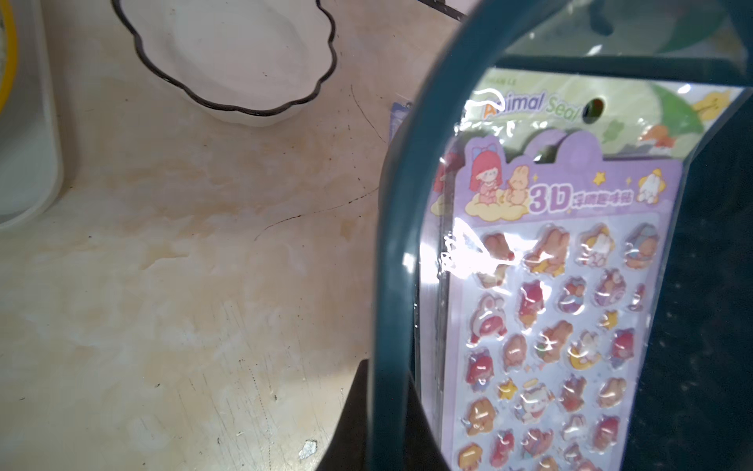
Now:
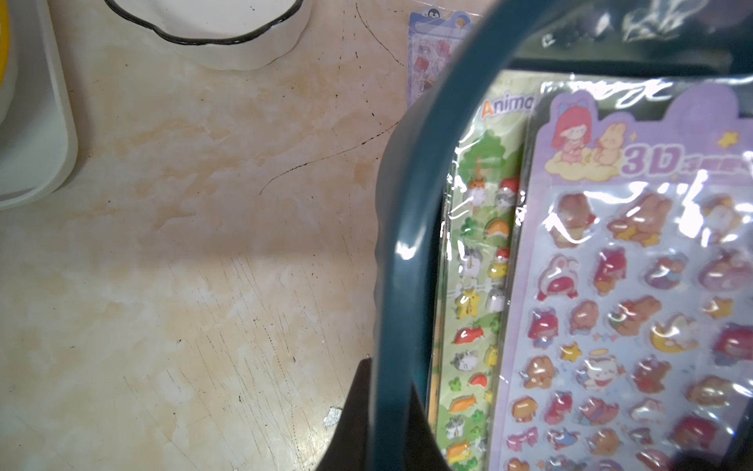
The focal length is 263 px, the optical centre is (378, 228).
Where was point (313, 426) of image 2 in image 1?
[289, 460]
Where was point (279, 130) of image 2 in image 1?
[277, 183]
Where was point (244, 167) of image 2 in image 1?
[241, 214]
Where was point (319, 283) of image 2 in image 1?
[303, 324]
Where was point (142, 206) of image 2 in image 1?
[129, 244]
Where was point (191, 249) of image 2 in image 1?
[180, 290]
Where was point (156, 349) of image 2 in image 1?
[130, 395]
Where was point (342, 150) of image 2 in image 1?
[331, 207]
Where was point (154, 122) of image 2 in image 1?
[151, 160]
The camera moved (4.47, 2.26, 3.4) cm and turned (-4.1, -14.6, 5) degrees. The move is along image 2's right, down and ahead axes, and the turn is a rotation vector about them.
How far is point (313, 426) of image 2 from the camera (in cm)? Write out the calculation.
Match in image 1: (289, 460)
Lens distortion: small, but non-square pixels can throw off triangulation
Estimated depth ≈ 18.0 cm
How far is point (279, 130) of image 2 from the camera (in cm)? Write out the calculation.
Match in image 1: (277, 183)
Lens distortion: small
Corrected for the turn = (277, 183) rotated by (4.1, 14.6, -5) degrees = (344, 173)
Disparity in x = 344 - 279 = 65 px
Pixels from centre = 344 - 378 = -34 px
Depth = (focal length * move right - pixels from centre * move ahead) / disparity = (263 * 4.47 - (-34) * 3.4) / 65 = (1175.61 - (-115.6)) / 65 = 1291.21 / 65 = 19.9 cm
